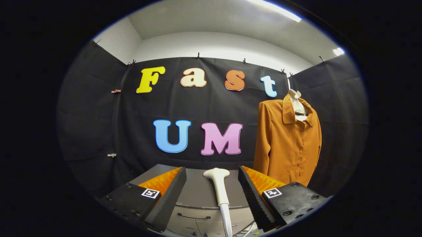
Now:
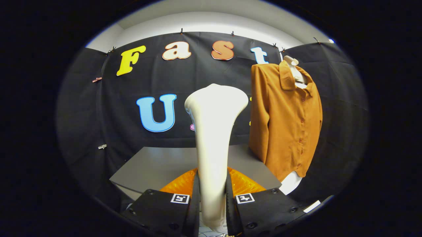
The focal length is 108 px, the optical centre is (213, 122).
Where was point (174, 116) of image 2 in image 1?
[187, 141]
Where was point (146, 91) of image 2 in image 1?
[163, 114]
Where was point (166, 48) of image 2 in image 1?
[184, 74]
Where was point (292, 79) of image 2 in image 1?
[293, 114]
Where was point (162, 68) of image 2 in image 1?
[179, 93]
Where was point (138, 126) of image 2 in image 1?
[152, 145]
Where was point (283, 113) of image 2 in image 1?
[282, 144]
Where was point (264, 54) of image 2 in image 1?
[273, 83]
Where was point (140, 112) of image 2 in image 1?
[155, 132]
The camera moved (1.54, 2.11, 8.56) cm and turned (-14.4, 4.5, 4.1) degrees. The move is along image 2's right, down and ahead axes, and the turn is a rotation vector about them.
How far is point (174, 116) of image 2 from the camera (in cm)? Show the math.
In image 1: (187, 141)
Lens distortion: small
Without the rotation = (187, 141) rotated by (14.4, -4.5, -4.1) degrees = (179, 116)
Parallax in x = 179 − 174 = 5 px, too small to triangulate
Depth ≈ 76.8 cm
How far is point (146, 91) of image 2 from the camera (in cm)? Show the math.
In image 1: (163, 114)
Lens distortion: too large to triangulate
Depth ≈ 66.9 cm
